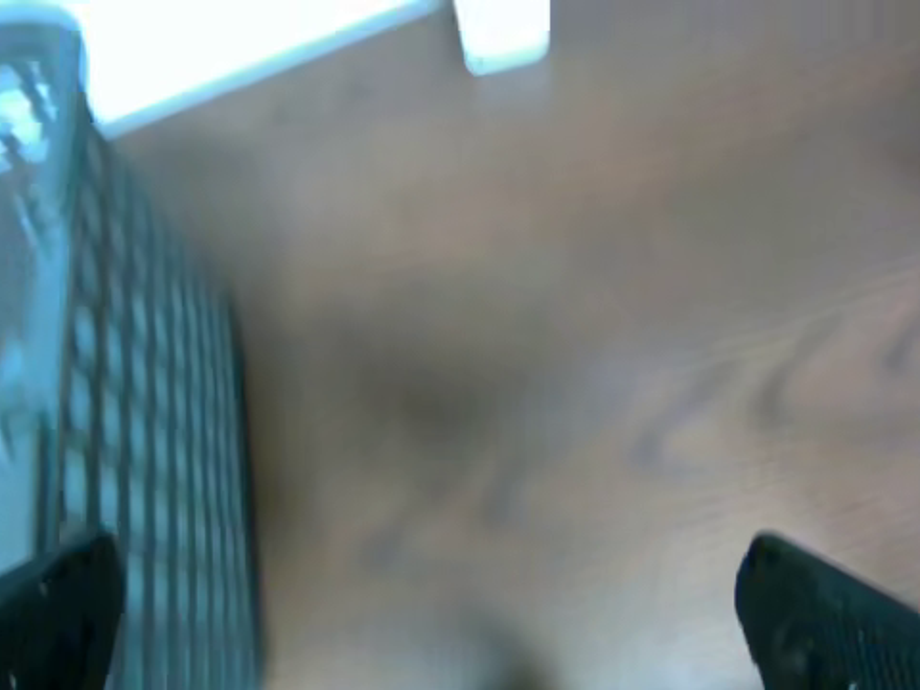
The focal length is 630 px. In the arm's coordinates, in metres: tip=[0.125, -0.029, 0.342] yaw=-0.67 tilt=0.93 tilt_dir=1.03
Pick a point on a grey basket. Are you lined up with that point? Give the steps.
Grey basket: pixel (29, 413)
Spot straight below the gripper: (521, 636)
Offset right in the picture ≈ -0.159 m
Offset up in the picture ≈ 0.062 m
Picture right, in the arm's axes = (cos(yaw), sin(yaw)) = (cos(-0.67), sin(-0.67)) = (0.784, -0.621)
Picture up, in the arm's axes = (-sin(yaw), cos(yaw)) = (0.621, 0.784)
Move = offset right × picture right + offset up × picture up = -0.159 × (0.784, -0.621) + 0.062 × (0.621, 0.784) = (-0.086, 0.147) m
Target = tip + move = (0.125, -0.029) + (-0.086, 0.147) = (0.039, 0.118) m
Distance to move = √((-0.086)² + 0.147²) = 0.170 m
Lined up (within 0.02 m)? 0.170 ≥ 0.02, so no
